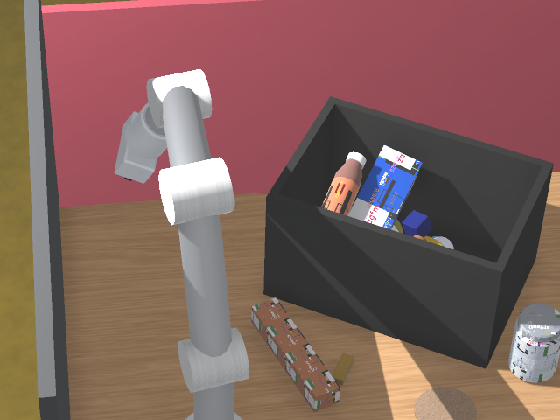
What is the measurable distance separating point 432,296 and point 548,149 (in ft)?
2.433

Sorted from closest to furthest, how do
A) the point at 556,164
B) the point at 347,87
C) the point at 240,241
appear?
the point at 240,241 → the point at 347,87 → the point at 556,164

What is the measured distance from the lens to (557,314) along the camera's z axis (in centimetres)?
261.8

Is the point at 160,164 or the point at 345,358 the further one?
the point at 160,164

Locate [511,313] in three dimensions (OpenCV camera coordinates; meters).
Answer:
(0.373, 0.167, 2.766)

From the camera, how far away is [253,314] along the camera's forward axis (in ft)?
8.915

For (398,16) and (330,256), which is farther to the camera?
(398,16)

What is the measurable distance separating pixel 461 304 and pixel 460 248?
269mm

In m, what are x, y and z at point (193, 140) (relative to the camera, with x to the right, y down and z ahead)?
(-0.120, -0.097, 2.383)

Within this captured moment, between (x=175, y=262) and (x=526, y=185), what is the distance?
1.923 ft

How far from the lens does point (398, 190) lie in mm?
2723

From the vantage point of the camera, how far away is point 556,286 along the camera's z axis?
2811 millimetres

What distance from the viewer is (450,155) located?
2.758 m

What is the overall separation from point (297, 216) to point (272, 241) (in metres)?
0.082

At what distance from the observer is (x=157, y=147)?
8.840 feet

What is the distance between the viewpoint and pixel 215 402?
8.016ft

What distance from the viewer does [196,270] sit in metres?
2.318
